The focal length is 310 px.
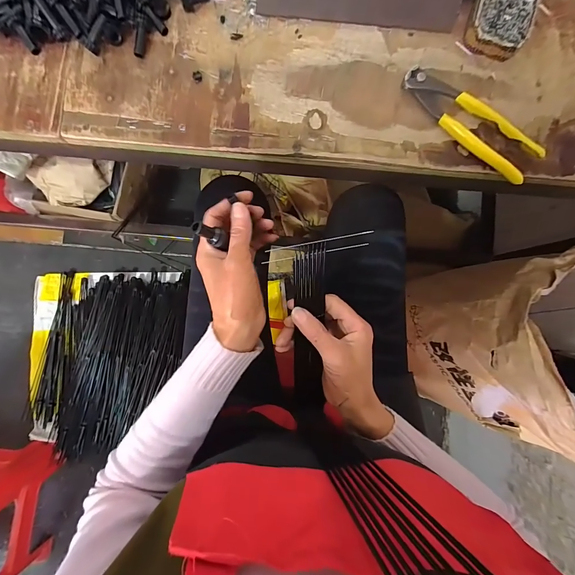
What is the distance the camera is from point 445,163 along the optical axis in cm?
35.2

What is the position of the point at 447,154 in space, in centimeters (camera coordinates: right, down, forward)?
(17.4, -14.7, 35.1)

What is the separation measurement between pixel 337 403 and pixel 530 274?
424 millimetres

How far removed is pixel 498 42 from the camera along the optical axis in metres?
0.340

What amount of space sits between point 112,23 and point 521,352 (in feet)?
2.237

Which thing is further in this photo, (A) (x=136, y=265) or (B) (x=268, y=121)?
(A) (x=136, y=265)

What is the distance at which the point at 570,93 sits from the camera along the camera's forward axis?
35.9 cm

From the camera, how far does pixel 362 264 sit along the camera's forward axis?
0.404 meters

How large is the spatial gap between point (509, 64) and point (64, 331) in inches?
48.63

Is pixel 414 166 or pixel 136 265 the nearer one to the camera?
pixel 414 166

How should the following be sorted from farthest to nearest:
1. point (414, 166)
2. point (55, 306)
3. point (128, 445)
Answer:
point (55, 306) → point (414, 166) → point (128, 445)

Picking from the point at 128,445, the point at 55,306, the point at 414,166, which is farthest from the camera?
the point at 55,306

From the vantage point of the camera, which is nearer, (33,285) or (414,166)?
(414,166)

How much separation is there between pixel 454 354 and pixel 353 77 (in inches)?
20.82

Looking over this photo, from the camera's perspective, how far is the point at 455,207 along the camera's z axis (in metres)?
1.098

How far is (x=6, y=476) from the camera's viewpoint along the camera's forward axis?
0.798 meters

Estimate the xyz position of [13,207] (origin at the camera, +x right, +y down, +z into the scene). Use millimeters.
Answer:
(-809, -235, 847)

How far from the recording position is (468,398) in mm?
678

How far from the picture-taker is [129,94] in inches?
12.80

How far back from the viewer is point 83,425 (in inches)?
34.63

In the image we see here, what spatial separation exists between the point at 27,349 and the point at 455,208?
1.549 meters

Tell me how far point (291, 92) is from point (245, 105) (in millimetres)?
53

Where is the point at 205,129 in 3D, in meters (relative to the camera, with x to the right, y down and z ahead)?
(-0.092, -0.173, 0.331)
